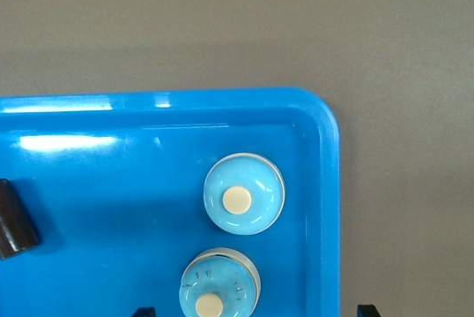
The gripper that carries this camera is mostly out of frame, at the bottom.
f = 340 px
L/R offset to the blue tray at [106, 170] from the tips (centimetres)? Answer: 13.2 centimetres left.
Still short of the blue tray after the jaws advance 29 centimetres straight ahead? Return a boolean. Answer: False
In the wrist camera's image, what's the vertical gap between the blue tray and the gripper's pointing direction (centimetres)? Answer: 6.0 centimetres up.
